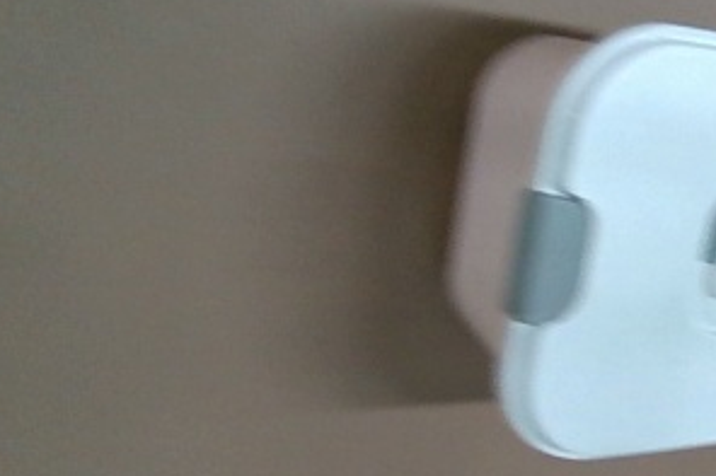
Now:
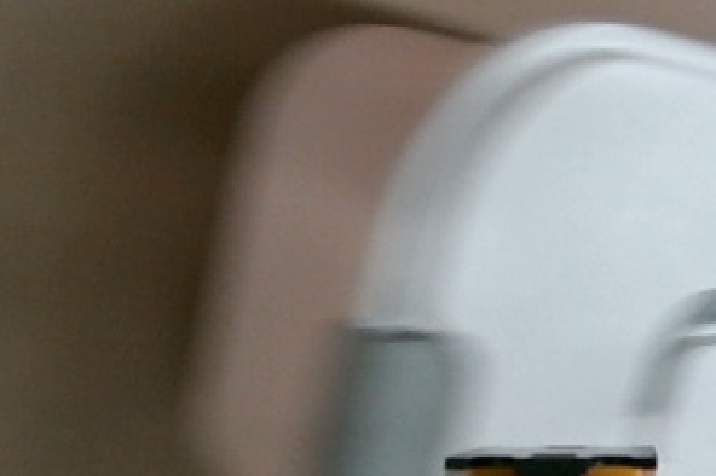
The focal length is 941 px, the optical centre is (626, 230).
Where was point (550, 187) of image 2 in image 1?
[633, 117]
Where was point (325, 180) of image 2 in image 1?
[516, 124]
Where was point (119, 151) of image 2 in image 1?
[403, 121]
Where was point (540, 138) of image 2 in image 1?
[625, 90]
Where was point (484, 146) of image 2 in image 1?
[593, 95]
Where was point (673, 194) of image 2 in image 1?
[713, 122]
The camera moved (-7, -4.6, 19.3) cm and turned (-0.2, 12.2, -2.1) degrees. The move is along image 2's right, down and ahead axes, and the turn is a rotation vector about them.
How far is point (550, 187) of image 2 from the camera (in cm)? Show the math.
In image 1: (633, 117)
Lens distortion: small
Without the rotation = (633, 117) rotated by (0.2, -12.2, 2.1) degrees = (434, 108)
Disparity in x = 434 - 550 = -116 px
Pixels from centre = 434 - 626 = -192 px
Depth = (focal length * move right - pixels from centre * move ahead) / disparity = (941 * (-7) - (-192) * 19.3) / (-116) = (-6587 - (-3705.6)) / (-116) = -2881.4 / (-116) = 24.8 cm
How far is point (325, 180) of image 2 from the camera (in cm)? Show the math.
In image 1: (516, 124)
Lens distortion: small
Without the rotation = (516, 124) rotated by (0.2, -12.2, 2.1) degrees = (309, 107)
Disparity in y = 107 - 180 = -73 px
Pixels from centre = 107 - 230 = -123 px
Depth = (focal length * move down - pixels from centre * move ahead) / disparity = (941 * (-4.6) - (-123) * 19.3) / (-73) = (-4328.6 - (-2373.9)) / (-73) = -1954.7 / (-73) = 26.8 cm
